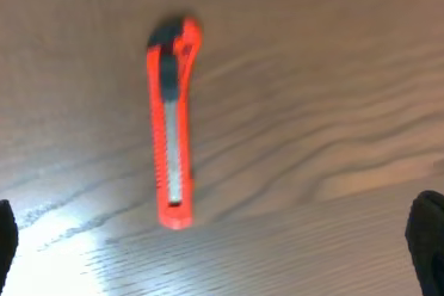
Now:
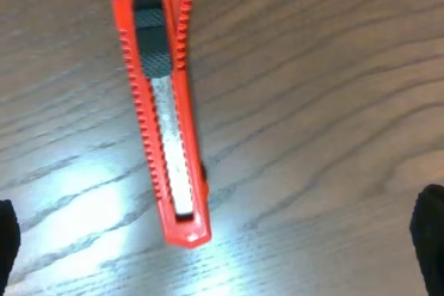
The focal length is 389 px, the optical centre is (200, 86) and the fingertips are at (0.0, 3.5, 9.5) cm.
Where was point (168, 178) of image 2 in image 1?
[167, 173]
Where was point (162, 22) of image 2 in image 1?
[176, 68]
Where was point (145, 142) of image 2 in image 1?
[153, 146]
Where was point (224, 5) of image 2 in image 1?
[215, 62]
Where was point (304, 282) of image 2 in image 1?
[256, 268]
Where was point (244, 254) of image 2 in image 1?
[212, 241]
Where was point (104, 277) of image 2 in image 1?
[108, 252]
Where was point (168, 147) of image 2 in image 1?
[170, 151]
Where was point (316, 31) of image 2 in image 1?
[273, 83]
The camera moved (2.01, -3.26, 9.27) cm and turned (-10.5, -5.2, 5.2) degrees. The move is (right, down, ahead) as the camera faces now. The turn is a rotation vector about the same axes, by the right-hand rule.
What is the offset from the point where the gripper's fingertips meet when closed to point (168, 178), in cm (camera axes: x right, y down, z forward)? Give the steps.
In image 1: (167, 173)
Lens distortion: small
Without the rotation = (167, 173) rotated by (10.5, 5.2, -5.2) degrees = (207, 101)
Parallax in y = 101 - 178 = -77 px
Pixels from centre = 101 - 86 = 15 px
Depth = (focal length * move down - pixels from centre * move ahead) / parallax = (389 * (-3.26) - 15 * 9.27) / (-77) = (-1268.14 - 139.05) / (-77) = -1407.19 / (-77) = 18.3 cm
Right of the camera = (x - centre x) * depth / focal length = (168 - 200) * 18.3 / 389 = -1.5 cm
Down from the camera = (y - centre y) * depth / focal length = (178 - 86) * 18.3 / 389 = 4.3 cm
Offset = (right, down, depth) - fingertips = (-1.5, 4.3, 18.3) - (0.0, 3.5, 9.5) = (-1.5, 0.8, 8.8) cm
Between the fingers? no
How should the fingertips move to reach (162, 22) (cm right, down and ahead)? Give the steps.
In image 1: (176, 68)
Lens distortion: small
Without the rotation = (176, 68) rotated by (10.5, 5.2, -5.2) degrees = (206, -4)
Parallax in x = 206 - 162 = 44 px
Pixels from centre = 206 - 200 = 6 px
Depth = (focal length * move right - pixels from centre * move ahead) / parallax = (389 * 2.01 - 6 * 9.27) / 44 = (781.89 - 55.62) / 44 = 726.27 / 44 = 16.5 cm
Right of the camera = (x - centre x) * depth / focal length = (162 - 200) * 16.5 / 389 = -1.6 cm
Down from the camera = (y - centre y) * depth / focal length = (22 - 86) * 16.5 / 389 = -2.7 cm
Offset = (right, down, depth) - fingertips = (-1.6, -2.7, 16.5) - (0.0, 3.5, 9.5) = (-1.6, -6.2, 7.0) cm
Between the fingers? no
